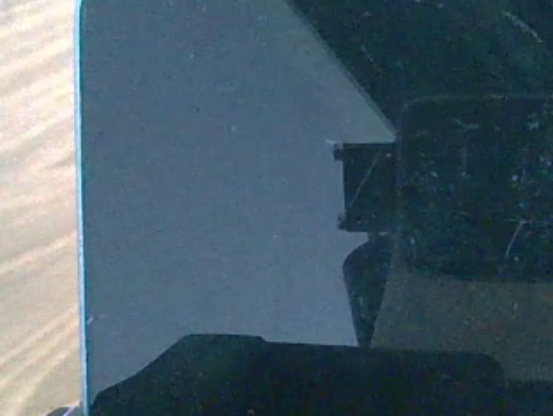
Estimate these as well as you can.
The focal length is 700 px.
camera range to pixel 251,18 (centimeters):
8.2
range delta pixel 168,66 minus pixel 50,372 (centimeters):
-15.6
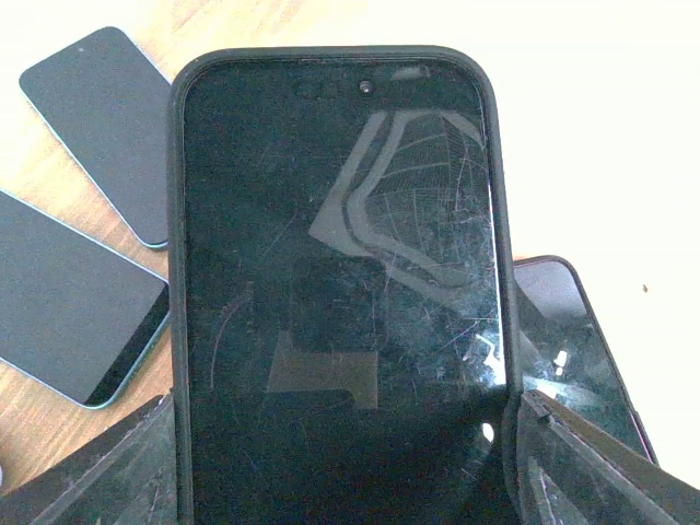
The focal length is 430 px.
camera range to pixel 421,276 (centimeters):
9.3
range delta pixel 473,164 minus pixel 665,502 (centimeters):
4.4
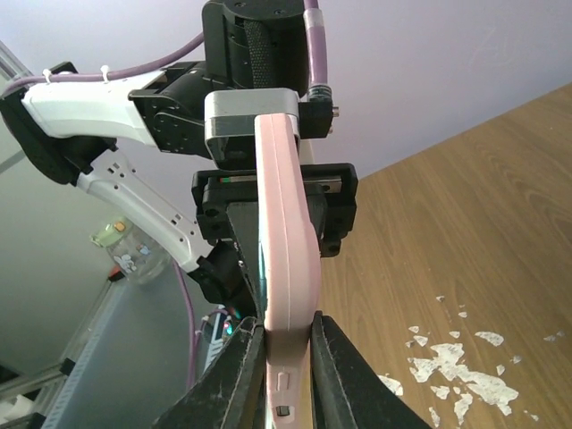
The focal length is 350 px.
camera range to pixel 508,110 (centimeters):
65.5
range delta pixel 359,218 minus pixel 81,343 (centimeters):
-16.4
